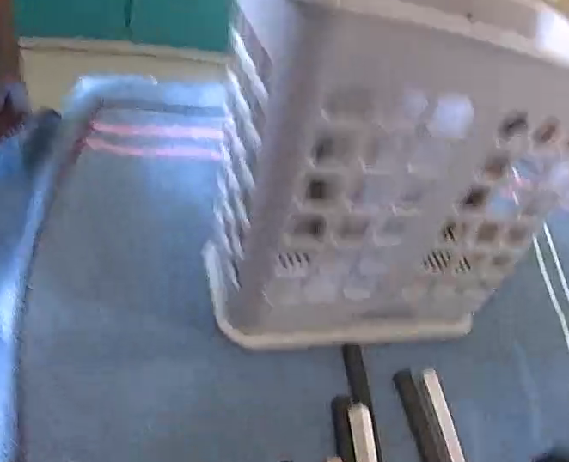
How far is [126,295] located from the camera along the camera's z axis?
22.1 cm

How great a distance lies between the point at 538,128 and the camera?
0.577 ft

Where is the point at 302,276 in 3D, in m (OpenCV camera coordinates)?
(0.007, 0.018, 0.207)

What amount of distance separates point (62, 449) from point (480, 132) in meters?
0.18

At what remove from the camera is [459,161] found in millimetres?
180

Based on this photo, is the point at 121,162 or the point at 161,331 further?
the point at 121,162

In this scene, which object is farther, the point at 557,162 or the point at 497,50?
the point at 557,162

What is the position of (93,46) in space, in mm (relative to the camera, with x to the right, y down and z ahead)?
(-450, -484, 1220)

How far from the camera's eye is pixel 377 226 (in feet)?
0.64

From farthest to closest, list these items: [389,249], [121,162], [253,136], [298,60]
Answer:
[121,162]
[389,249]
[253,136]
[298,60]

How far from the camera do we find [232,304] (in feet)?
0.71

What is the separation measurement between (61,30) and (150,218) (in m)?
1.15

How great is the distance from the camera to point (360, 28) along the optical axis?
0.14 meters

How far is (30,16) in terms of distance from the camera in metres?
1.14

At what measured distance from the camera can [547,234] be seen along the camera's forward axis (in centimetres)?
32.3

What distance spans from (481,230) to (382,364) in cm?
7.6

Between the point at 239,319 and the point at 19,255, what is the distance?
0.10 meters
